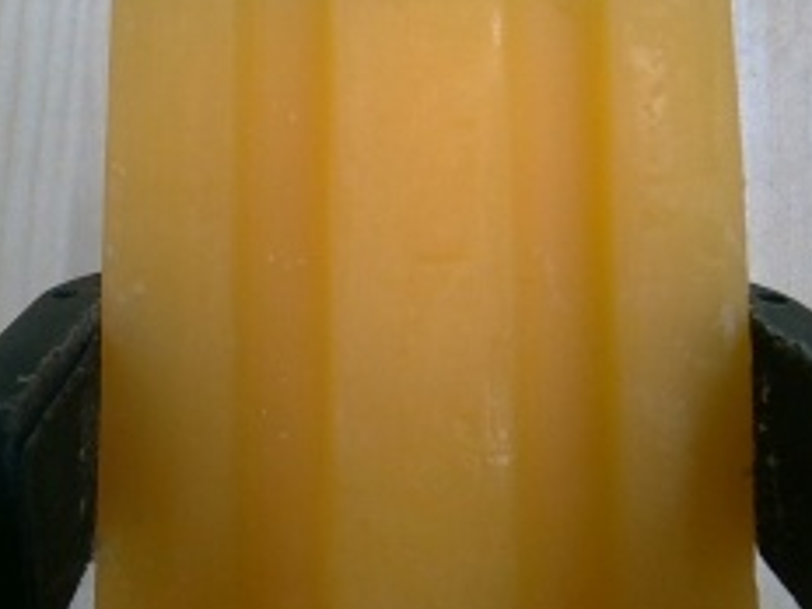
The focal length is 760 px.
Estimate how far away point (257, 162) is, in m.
0.08
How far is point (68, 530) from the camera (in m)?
0.07
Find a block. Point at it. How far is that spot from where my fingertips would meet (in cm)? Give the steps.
Where the fingertips would meet: pixel (404, 320), depth ≈ 11.4 cm
Block: pixel (421, 285), depth ≈ 7.4 cm
Ahead = object depth - fingertip depth = 7.4 - 11.4 = -4.0 cm
Right of the fingertips ≈ -0.2 cm
Down from the fingertips ≈ -0.6 cm
Total distance = √(ahead² + right² + down²) = √((-4.0)² + (-0.2)² + (-0.6)²) = 4.0 cm
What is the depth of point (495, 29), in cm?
7.6
